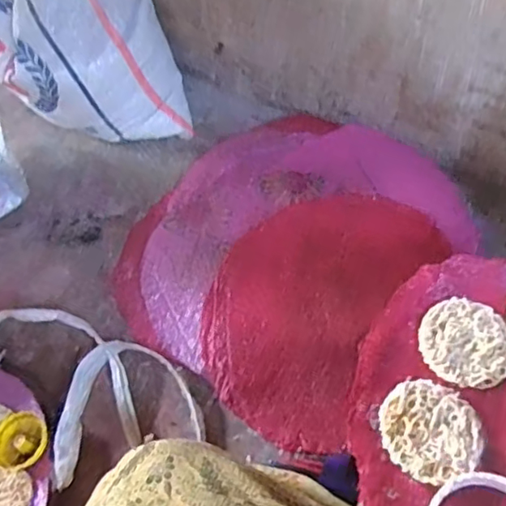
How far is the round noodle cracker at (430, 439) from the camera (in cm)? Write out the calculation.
Edges: (377, 431), (483, 432)
Real span ≈ 8.1 cm
Span in pixels = √((483 - 377)² + (432 - 431)²) = 106 px
Focal length ≈ 570 px
Distance from the camera = focal length · real span / span in pixels = 570 · 8.1 / 106 = 43.6 cm
